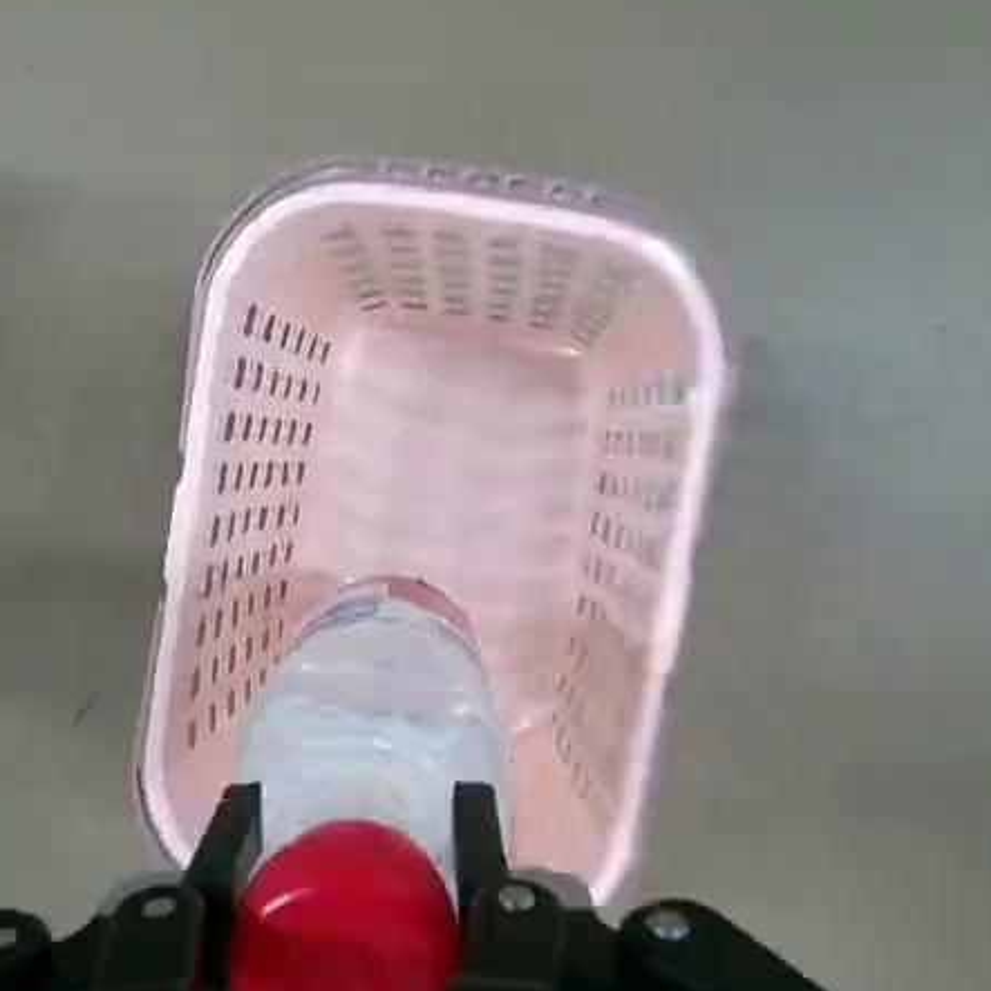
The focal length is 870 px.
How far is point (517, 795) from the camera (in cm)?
43.4
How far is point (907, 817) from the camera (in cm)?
48.2
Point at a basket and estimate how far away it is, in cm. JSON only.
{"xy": [457, 372], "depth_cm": 47.3}
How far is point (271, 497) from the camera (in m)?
0.419
